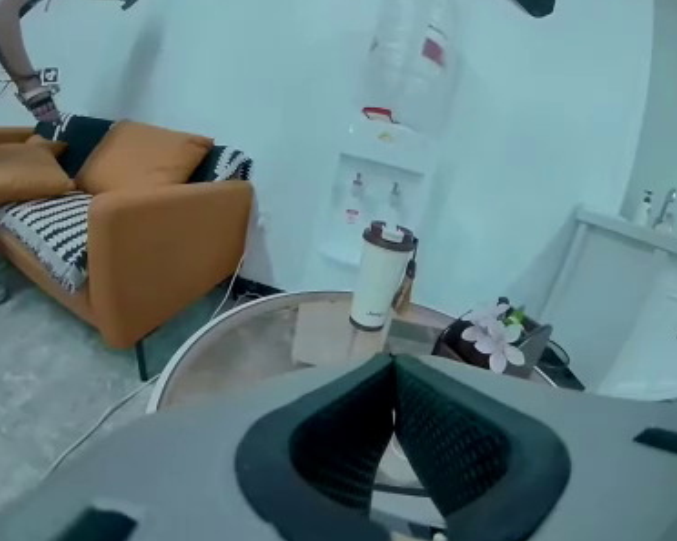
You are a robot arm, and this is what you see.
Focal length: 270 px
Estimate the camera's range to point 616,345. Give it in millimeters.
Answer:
~672 mm.
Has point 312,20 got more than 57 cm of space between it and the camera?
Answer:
Yes.
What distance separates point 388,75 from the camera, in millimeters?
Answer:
~648 mm.
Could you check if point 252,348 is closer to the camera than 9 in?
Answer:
No.
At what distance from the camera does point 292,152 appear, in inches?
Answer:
~40.9 in.
